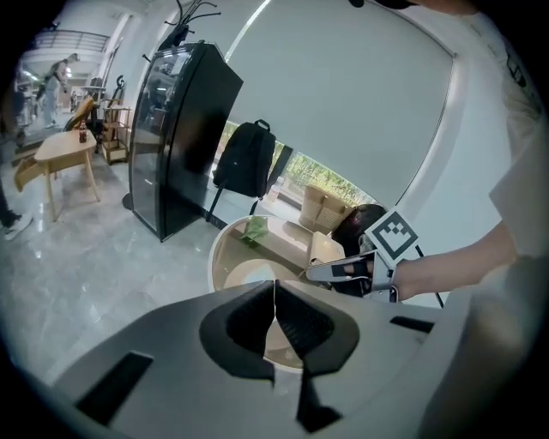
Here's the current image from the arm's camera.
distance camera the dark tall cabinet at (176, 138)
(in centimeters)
48.3 centimeters, roughly.
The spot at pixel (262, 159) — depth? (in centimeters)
That's 87.0 centimeters.
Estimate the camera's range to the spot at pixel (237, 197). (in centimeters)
Approximately 93.4 centimeters.
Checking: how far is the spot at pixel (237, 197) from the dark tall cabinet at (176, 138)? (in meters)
About 0.546 meters apart.
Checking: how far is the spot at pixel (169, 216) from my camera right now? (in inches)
Roughly 27.9 inches.
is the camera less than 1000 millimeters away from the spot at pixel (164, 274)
Yes
